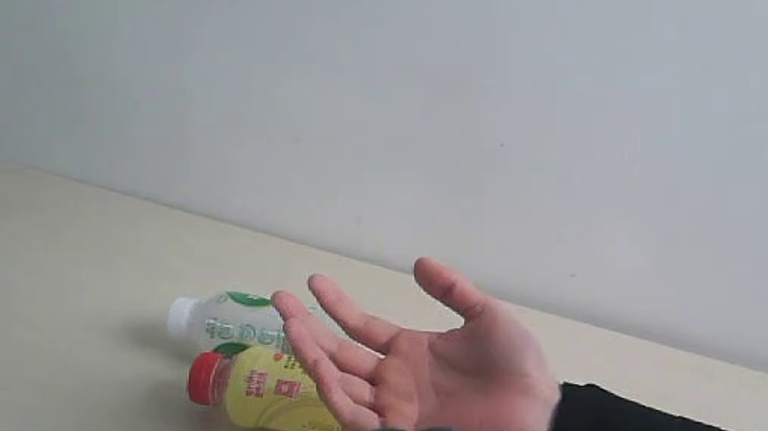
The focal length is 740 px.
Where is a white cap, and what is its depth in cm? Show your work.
Location: (177, 319)
Opposite edges: (172, 336), (187, 296)
Size in the image = √((187 - 172)² + (336 - 296)²) = 43 px
Real size ≈ 3.6 cm
Distance = focal length × real size / size in the image = 740 × 3.6 / 43 = 62.0 cm
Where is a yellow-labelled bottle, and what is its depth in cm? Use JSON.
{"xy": [262, 384], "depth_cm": 54.6}
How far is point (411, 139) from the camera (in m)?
0.773
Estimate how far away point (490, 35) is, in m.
0.692
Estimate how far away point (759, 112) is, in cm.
63.0
